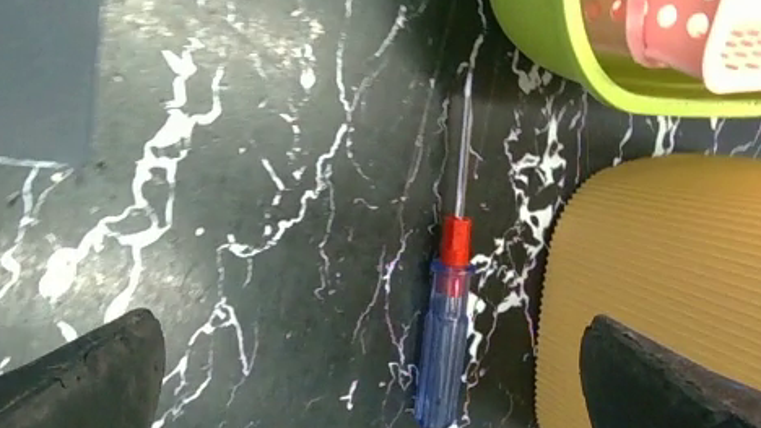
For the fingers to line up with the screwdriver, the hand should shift 38mm right.
